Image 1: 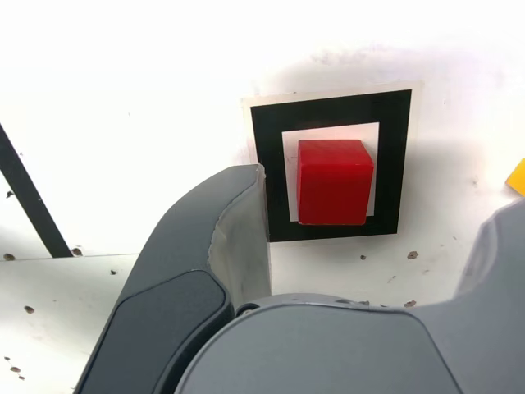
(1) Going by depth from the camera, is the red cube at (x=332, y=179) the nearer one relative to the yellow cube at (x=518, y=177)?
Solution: yes
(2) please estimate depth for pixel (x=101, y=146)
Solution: ~220 millimeters
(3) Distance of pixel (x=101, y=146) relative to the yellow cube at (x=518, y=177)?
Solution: ~281 millimeters
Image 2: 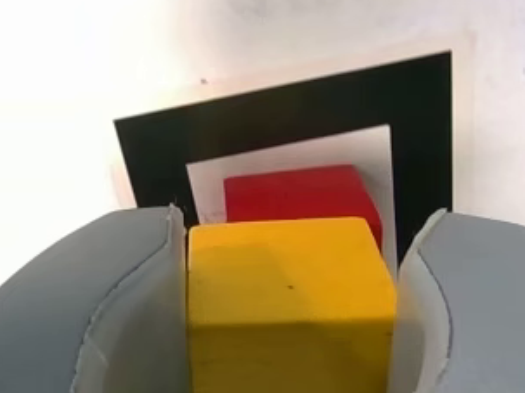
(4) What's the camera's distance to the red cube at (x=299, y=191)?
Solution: ~199 millimeters
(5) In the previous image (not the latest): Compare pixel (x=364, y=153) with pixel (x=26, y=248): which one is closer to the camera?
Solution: pixel (x=364, y=153)
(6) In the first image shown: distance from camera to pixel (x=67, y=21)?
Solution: ~182 millimeters
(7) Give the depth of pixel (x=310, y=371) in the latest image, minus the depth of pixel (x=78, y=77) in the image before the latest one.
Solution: -77 millimeters
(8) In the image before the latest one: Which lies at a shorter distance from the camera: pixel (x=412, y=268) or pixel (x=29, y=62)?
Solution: pixel (x=29, y=62)
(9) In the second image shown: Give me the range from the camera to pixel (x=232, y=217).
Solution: ~191 millimeters
